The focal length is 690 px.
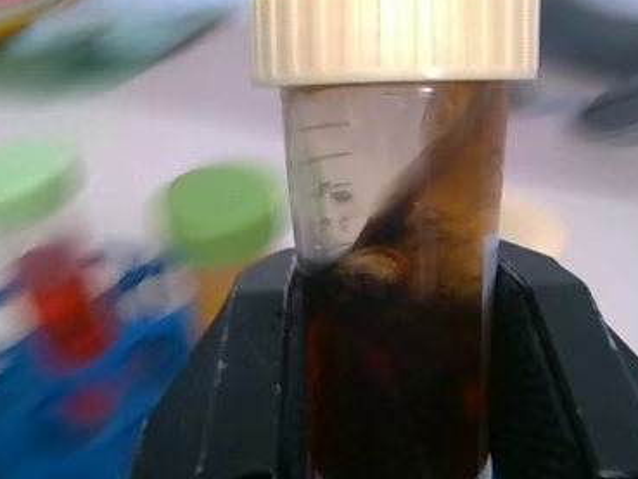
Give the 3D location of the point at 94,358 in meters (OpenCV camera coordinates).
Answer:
(-0.077, 0.041, 0.234)

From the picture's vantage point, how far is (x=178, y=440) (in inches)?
2.40

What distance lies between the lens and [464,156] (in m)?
0.07

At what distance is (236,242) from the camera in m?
0.18

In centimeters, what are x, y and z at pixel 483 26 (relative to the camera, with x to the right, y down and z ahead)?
(1.7, -2.2, 7.0)

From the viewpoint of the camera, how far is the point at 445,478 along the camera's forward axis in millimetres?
80

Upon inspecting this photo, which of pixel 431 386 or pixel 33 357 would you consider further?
pixel 33 357

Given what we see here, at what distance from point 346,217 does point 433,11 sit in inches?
0.91

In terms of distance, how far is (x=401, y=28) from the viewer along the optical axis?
68 mm

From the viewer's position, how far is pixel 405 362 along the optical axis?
7.5 cm

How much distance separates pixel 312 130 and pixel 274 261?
20 mm

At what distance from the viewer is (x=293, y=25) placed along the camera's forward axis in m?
0.07

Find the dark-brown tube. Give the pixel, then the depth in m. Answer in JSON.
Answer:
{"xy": [396, 332], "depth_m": 0.075}

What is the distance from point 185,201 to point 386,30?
0.418 feet

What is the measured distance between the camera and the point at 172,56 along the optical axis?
0.63m

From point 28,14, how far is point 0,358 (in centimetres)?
55.1

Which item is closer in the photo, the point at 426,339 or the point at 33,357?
the point at 426,339

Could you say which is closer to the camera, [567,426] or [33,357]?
[567,426]
